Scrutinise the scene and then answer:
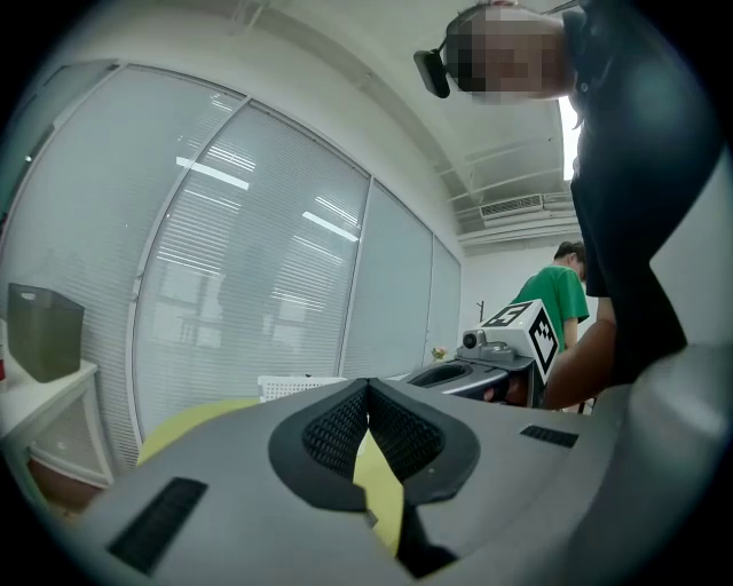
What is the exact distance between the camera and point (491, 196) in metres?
2.145

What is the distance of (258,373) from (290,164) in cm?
117.2

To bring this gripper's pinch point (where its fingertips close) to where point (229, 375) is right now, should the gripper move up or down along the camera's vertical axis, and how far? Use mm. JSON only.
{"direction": "down", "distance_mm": 329}

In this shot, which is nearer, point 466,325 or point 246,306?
point 246,306

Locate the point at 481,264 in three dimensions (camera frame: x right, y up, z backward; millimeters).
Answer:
(1861, 470, -2491)

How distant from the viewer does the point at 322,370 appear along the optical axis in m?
0.960

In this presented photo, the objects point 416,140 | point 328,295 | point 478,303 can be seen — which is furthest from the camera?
point 478,303

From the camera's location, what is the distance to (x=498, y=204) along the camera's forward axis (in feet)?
5.995

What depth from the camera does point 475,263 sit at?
8.365ft

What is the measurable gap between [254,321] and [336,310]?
1.508 feet

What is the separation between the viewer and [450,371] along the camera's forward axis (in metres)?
0.176

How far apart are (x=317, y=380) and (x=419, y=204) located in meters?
1.889

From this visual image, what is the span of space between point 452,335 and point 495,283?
1075 millimetres

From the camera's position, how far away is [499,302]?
2204mm

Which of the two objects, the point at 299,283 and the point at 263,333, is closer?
the point at 263,333

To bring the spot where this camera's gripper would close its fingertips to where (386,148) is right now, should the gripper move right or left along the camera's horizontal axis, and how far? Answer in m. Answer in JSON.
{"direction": "right", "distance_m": 0.185}

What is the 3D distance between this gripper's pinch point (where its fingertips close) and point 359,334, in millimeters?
1053

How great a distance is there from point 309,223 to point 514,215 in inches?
102.66

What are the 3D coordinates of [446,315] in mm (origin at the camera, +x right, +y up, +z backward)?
(1010, -276, -2085)

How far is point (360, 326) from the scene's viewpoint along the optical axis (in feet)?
3.749

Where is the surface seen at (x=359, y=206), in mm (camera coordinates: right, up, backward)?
(-57, 631, -1168)

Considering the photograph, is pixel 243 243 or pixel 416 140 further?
pixel 416 140

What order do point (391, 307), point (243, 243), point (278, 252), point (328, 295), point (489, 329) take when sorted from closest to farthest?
point (489, 329), point (243, 243), point (278, 252), point (328, 295), point (391, 307)

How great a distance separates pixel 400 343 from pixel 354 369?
1.650 feet

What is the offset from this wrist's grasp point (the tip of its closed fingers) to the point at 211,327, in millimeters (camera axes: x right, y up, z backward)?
(-690, -97, -490)

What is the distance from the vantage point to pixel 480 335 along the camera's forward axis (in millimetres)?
174

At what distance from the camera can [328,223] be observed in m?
1.008
